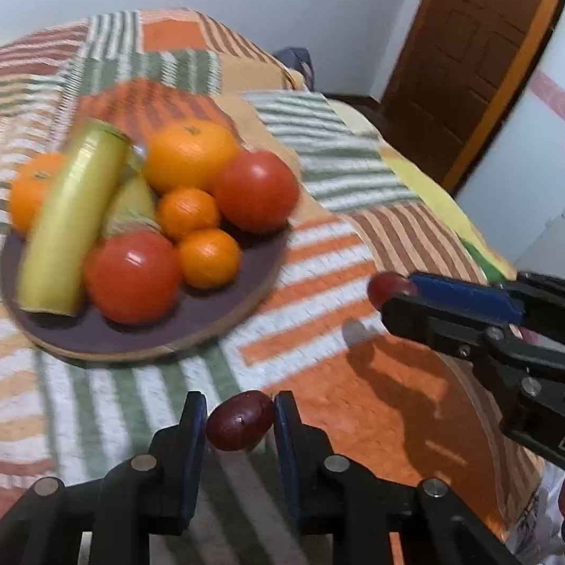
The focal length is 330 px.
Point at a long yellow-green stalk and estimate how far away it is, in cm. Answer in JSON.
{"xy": [68, 224], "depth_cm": 14.1}
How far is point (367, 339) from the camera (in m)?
0.179
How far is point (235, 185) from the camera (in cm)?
16.6
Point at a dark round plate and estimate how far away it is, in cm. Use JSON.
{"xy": [86, 336], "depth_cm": 15.0}
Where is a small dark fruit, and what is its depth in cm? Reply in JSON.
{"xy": [236, 425], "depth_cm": 10.8}
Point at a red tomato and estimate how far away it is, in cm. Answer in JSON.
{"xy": [254, 190], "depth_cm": 16.5}
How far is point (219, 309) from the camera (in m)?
0.164
